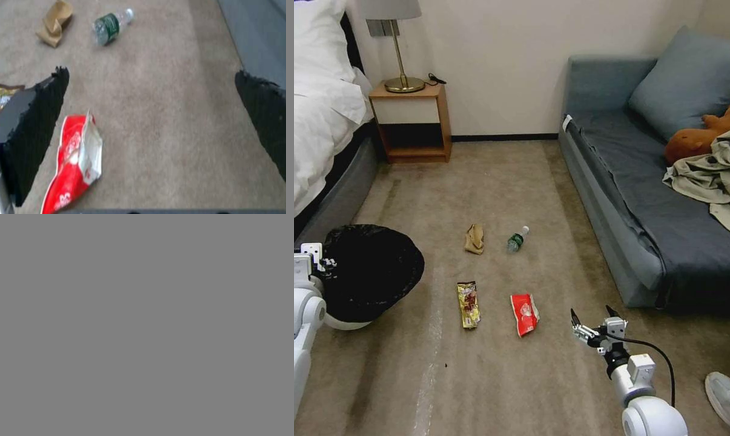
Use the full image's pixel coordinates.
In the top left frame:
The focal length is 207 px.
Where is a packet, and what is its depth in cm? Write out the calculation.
Pixel: (74, 160)
Edges: (56, 164), (101, 175)
Span in the image = √((101 - 56)² + (175 - 164)²) = 46 px
True span ≈ 8.7 cm
Distance = focal length × true span / span in the image = 207 × 8.7 / 46 = 39.1 cm
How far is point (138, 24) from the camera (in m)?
0.749
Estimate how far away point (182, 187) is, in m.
0.372
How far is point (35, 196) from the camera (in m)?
0.368
